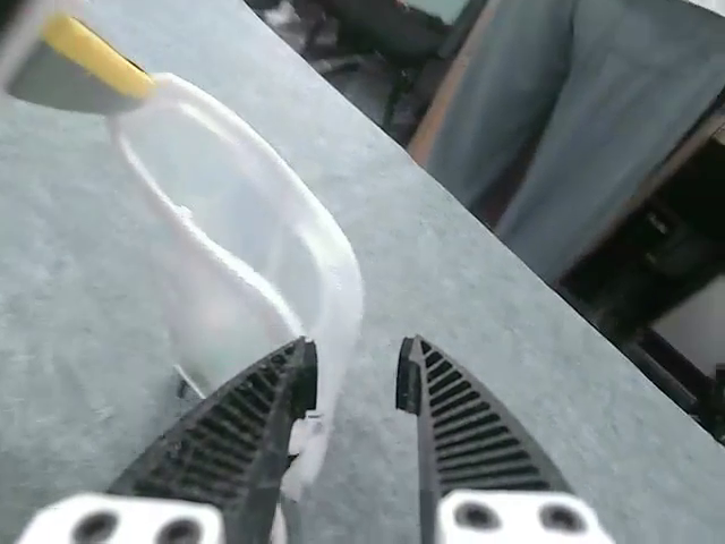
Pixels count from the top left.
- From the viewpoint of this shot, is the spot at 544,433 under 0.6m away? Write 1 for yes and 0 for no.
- 1
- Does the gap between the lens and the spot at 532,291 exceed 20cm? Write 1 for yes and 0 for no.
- 1
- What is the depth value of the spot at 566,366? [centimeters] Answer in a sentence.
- The spot at 566,366 sits 44.7cm from the camera.
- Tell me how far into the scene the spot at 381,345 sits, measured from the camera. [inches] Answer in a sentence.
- Seen from the camera, the spot at 381,345 lies at a depth of 15.5in.
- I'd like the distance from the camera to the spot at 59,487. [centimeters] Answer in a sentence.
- In this image, the depth of the spot at 59,487 is roughly 26.8cm.
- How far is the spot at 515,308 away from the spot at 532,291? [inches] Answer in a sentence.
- The distance separating the spot at 515,308 and the spot at 532,291 is roughly 1.4in.
